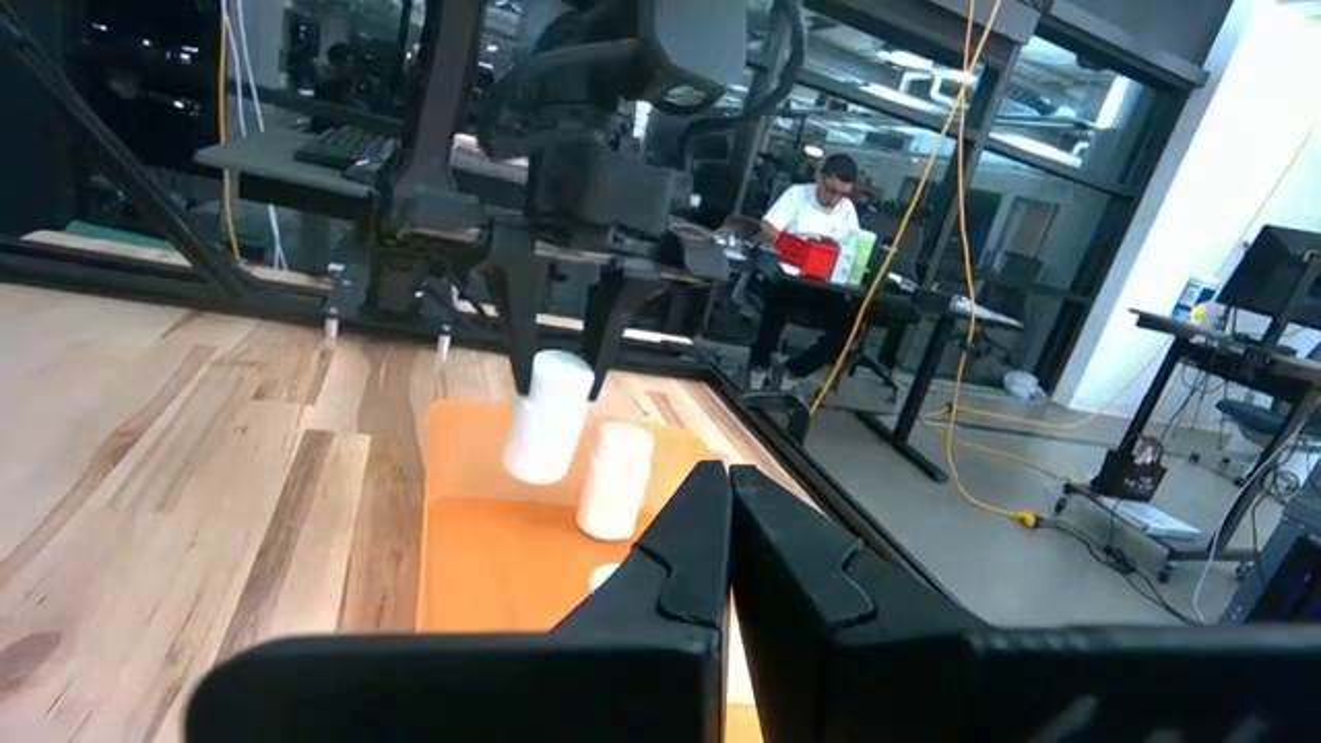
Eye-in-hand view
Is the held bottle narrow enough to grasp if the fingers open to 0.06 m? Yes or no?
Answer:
yes
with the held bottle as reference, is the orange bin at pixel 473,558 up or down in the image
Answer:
down
